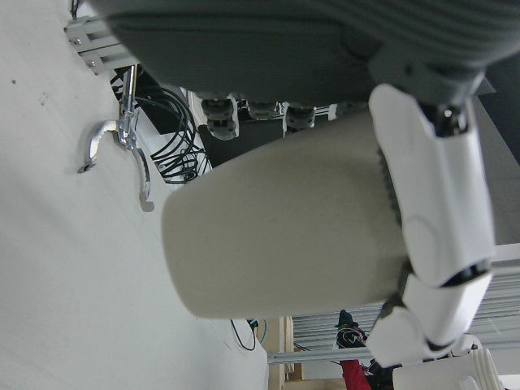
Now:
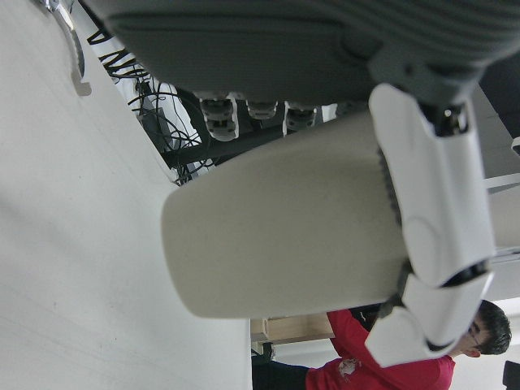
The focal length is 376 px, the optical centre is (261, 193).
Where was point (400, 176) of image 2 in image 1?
on the gripper
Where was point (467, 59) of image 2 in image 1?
on the gripper
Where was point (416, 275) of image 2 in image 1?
on the gripper
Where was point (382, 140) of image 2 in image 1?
on the gripper
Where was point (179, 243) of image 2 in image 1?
moved
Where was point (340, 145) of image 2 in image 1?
moved
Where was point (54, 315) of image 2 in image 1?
out of view
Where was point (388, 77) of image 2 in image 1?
on the gripper
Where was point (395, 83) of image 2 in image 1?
on the gripper
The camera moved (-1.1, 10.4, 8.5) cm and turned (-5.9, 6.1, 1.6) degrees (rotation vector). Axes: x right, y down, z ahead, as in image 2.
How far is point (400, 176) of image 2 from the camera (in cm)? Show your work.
Same point in image 1: it moves with the camera, so can't triangulate
Depth ≈ 8.2 cm
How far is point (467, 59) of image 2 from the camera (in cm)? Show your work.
Same point in image 1: it moves with the camera, so can't triangulate
Depth ≈ 6.3 cm
